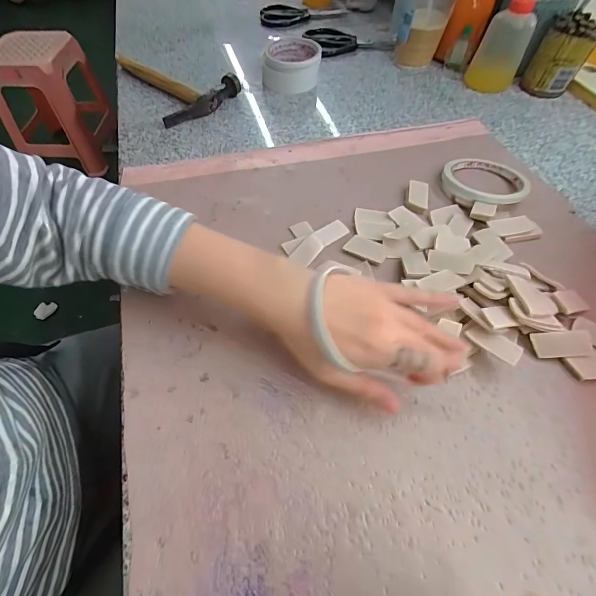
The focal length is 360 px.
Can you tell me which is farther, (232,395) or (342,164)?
(342,164)

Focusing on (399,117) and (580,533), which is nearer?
(580,533)

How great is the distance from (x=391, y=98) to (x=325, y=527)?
22.55 inches

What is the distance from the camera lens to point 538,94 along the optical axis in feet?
1.873

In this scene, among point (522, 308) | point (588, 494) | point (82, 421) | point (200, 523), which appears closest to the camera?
point (200, 523)

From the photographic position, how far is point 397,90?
1.891 ft

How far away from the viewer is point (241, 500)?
0.893 ft

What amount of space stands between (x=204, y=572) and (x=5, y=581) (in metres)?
0.181

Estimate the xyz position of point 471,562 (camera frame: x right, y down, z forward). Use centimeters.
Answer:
(11.4, 17.8, 26.7)

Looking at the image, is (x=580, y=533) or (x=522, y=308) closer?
(x=580, y=533)

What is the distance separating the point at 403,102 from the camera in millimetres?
560

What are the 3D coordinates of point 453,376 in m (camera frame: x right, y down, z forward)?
(0.132, 0.067, 0.333)

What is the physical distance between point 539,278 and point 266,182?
0.314 meters

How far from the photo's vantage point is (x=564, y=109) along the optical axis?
1.847 feet

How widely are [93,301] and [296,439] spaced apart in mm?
1157

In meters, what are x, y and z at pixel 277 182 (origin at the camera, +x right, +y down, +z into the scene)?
(-0.029, -0.149, 0.453)

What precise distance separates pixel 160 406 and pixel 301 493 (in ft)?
0.441

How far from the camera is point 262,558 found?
0.841 ft

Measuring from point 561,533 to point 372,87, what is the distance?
58.6cm

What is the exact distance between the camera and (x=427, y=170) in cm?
47.2

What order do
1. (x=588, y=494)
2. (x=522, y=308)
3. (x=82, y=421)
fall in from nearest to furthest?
(x=588, y=494)
(x=522, y=308)
(x=82, y=421)

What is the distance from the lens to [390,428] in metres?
0.309

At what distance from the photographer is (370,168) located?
0.476 m
